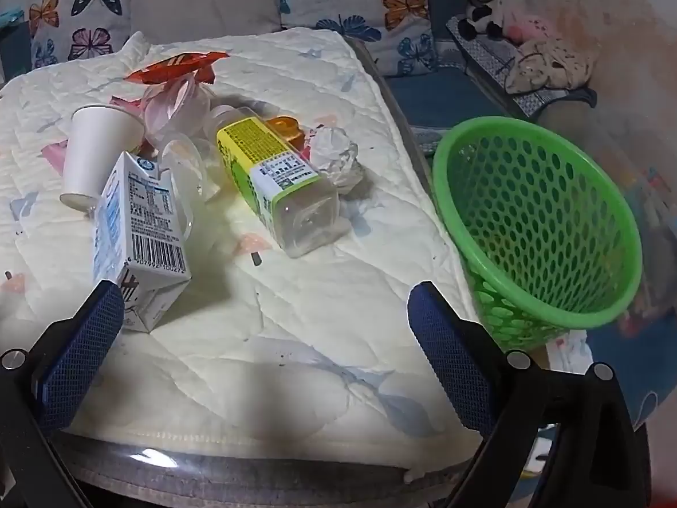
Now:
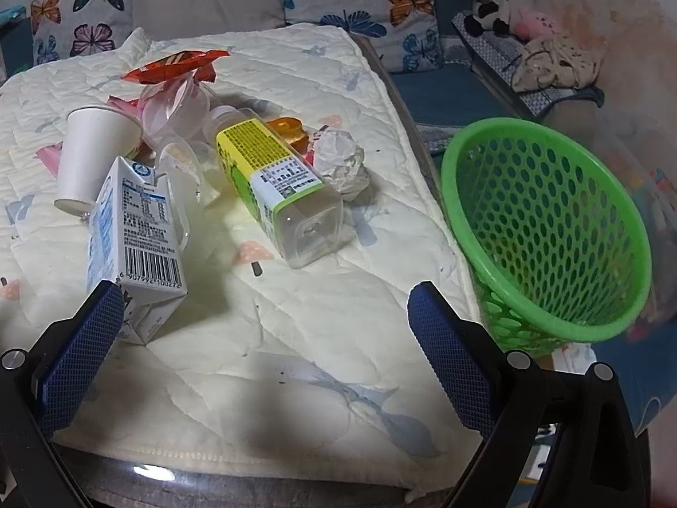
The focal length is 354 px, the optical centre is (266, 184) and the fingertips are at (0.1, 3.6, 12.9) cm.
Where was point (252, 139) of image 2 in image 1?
[252, 136]
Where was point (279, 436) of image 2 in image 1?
[281, 418]
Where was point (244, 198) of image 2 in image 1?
[244, 192]
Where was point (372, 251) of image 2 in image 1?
[367, 242]
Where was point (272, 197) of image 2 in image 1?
[271, 189]
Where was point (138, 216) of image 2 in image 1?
[144, 206]
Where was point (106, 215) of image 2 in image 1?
[112, 207]
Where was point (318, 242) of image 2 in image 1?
[316, 232]
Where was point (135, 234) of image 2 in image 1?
[141, 222]
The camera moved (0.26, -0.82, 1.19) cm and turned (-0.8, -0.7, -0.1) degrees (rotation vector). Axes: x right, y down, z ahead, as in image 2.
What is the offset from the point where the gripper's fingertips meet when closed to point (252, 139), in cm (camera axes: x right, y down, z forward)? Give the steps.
In image 1: (252, 136)
Lens distortion: small
Corrected for the turn = (252, 136) rotated by (0.8, 0.7, 0.1) degrees = (256, 131)
Parallax in y = 131 - 139 = -8 px, too small to triangulate
Depth by eye ≈ 26.0 cm
Right of the camera = (x - centre x) · depth / focal length = (252 - 266) · 26.0 / 354 = -1.0 cm
Down from the camera = (y - centre y) · depth / focal length = (139 - 184) · 26.0 / 354 = -3.3 cm
From the fingertips = (right, down, depth) - fingertips = (-1.0, -3.3, 26.0) - (0.1, 3.6, 12.9) = (-1.1, -6.9, 13.1) cm
If I closed now, would that point be between the fingertips? no
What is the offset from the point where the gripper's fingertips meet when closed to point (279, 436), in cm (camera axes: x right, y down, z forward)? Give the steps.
In image 1: (281, 418)
Lens distortion: too large to triangulate
Depth by eye ≈ 15.2 cm
Right of the camera ≈ 0.7 cm
Down from the camera ≈ 13.3 cm
From the fingertips = (right, down, depth) - fingertips = (0.7, 13.3, 15.2) - (0.1, 3.6, 12.9) = (0.6, 9.7, 2.3) cm
If I closed now, would that point be between the fingertips? no
